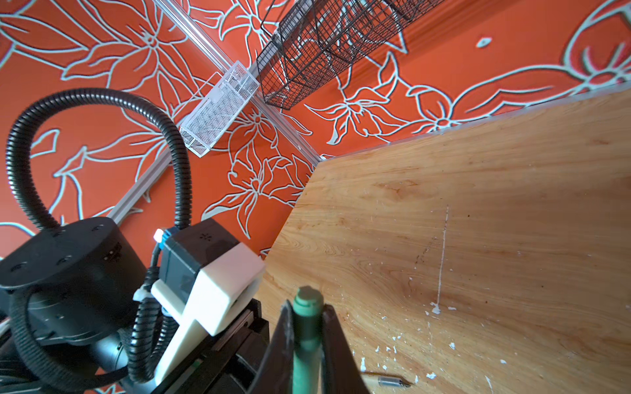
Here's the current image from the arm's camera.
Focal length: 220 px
### For this image, is the camera closer to point (414,67) or not, when compared with point (105,255)? Reply YES or NO.
NO

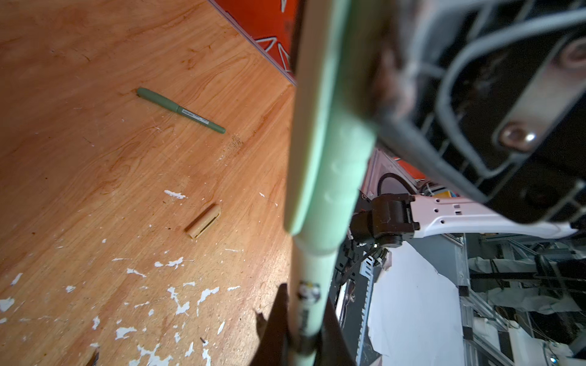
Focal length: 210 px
### For this image, is the camera closer to point (224,89) or not, when compared with point (502,167)? Reply YES or NO.
NO

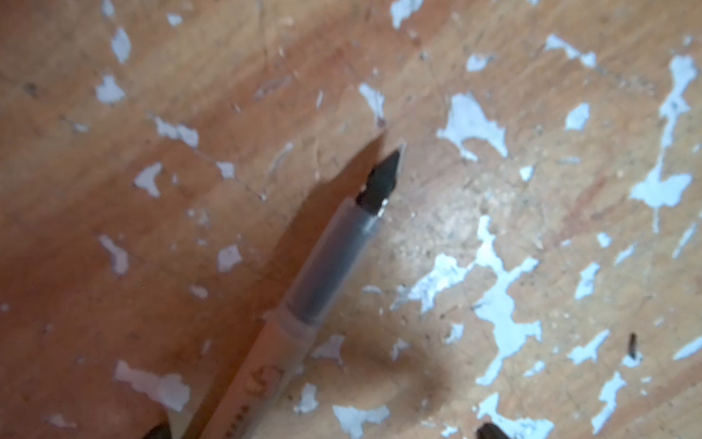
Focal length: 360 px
### For this image, is the camera closer to point (625,435) or not, when compared with point (559,32)? Reply YES or NO.
NO

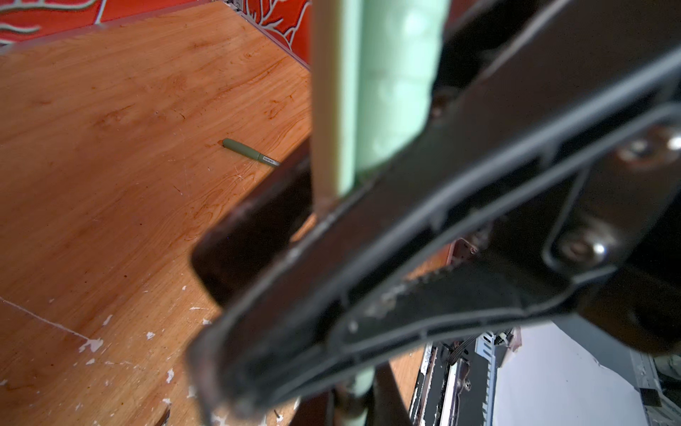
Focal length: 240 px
### For this image, is the camera closer to point (179,314) or not, when compared with point (252,119)? Reply YES or NO.
YES

